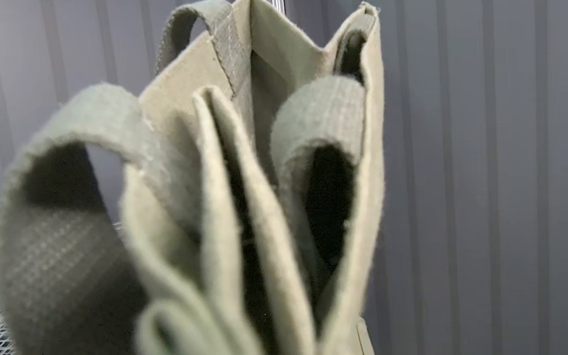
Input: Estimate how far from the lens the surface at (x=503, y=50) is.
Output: ~0.462 m
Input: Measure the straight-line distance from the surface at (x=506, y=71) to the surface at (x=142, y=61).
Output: ~0.465 m
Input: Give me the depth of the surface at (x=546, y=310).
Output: ~0.473 m
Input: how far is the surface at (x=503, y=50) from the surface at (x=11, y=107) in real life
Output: ~0.559 m
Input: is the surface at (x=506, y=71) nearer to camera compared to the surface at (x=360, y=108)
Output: nope
